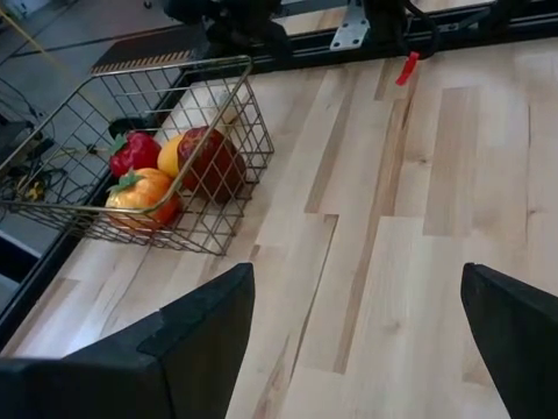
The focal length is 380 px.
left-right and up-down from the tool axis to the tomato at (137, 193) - 223 millimeters left, 69 millimeters down
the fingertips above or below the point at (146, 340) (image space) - above
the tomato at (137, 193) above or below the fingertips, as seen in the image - above
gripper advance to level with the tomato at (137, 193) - 307 millimeters
